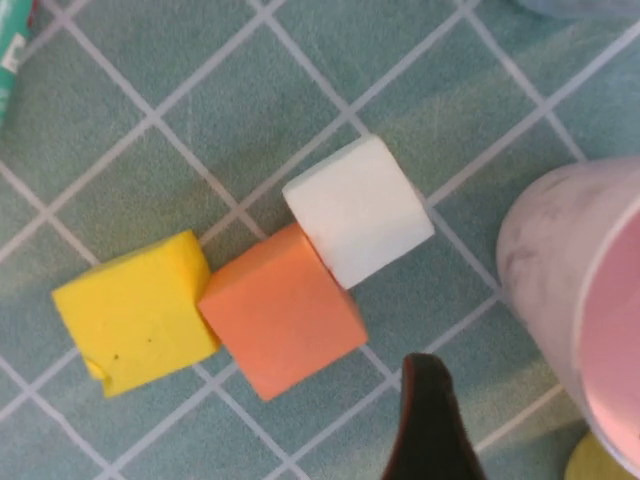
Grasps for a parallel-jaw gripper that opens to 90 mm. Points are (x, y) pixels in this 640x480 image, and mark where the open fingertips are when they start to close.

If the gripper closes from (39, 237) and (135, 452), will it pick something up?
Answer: No

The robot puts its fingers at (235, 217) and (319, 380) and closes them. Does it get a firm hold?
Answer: Yes

